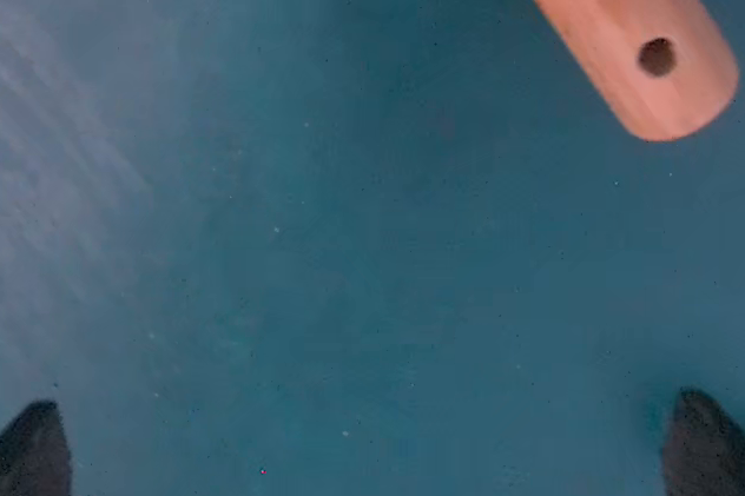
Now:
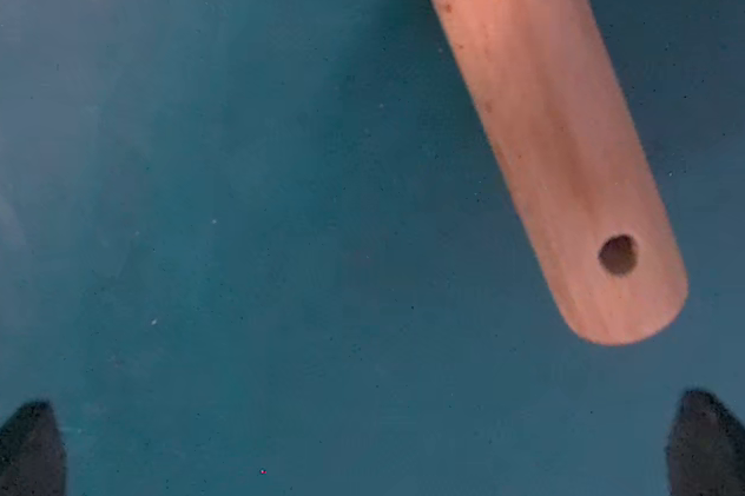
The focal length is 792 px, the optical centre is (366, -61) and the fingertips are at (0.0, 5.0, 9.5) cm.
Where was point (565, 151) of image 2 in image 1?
out of view
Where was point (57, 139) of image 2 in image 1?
[147, 86]
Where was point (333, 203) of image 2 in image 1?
[406, 79]
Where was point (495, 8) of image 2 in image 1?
out of view
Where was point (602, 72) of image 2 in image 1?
out of view
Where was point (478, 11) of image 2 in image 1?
out of view
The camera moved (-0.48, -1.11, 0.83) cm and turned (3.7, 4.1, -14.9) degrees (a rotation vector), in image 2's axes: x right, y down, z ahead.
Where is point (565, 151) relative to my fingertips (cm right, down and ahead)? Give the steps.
Match in image 1: out of view, so can't triangulate
Depth by eye ≈ 12.3 cm
Right of the camera ≈ 3.1 cm
Down from the camera ≈ 3.1 cm
Offset = (right, down, depth) − fingertips = (3.1, 3.1, 12.3) − (0.0, 5.0, 9.5) = (3.1, -1.9, 2.8) cm
Between the fingers? no
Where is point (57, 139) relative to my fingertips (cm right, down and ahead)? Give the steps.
Match in image 1: (147, 86)
Lens distortion: small
Without the rotation = (147, 86) rotated by (-3.7, -4.1, 14.9) degrees = (44, 72)
Shift in y = 72 − 139 = -67 px
Pixels from centre = 72 − (-61) = 133 px
Depth = (focal length × move down − pixels from centre × move ahead) / shift = (792 × (-1.11) − 133 × 0.83) / (-67) = (-879.12 − 110.39) / (-67) = -989.51 / (-67) = 14.8 cm
Right of the camera ≈ -5.8 cm
Down from the camera ≈ 3.5 cm
Offset = (right, down, depth) − fingertips = (-5.8, 3.5, 14.8) − (0.0, 5.0, 9.5) = (-5.8, -1.5, 5.3) cm
Between the fingers? no
